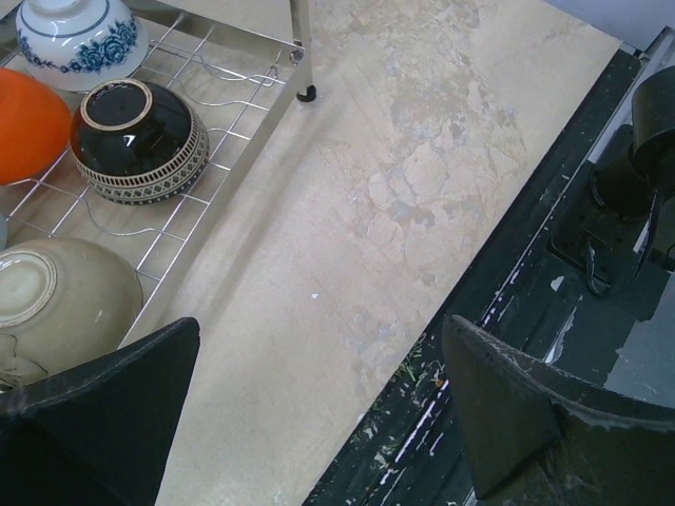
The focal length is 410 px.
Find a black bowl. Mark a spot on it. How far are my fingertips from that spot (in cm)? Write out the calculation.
Where the fingertips would meet: at (320, 325), depth ≈ 14.8 cm
Black bowl: at (139, 141), depth ≈ 31.2 cm
Forward = object depth - fingertip depth = 31.2 - 14.8 = 16.4 cm
Right of the fingertips ≈ -14.8 cm
Down from the fingertips ≈ -11.3 cm
Total distance = √(forward² + right² + down²) = √(16.4² + (-14.8)² + (-11.3)²) = 24.8 cm
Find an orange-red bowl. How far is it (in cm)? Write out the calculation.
Position in the image: (34, 113)
Edges: (35, 79), (35, 174)
Size in the image = 174 - 79 = 95 px
True size ≈ 8.4 cm
Distance = focal length · true size / size in the image = 410 · 8.4 / 95 = 36.3 cm
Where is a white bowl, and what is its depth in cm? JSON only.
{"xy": [78, 44], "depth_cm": 36.5}
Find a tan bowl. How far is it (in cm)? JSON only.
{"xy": [71, 295], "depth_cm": 26.3}
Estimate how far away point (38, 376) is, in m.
0.26
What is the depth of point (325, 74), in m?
0.48
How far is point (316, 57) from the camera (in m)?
0.49
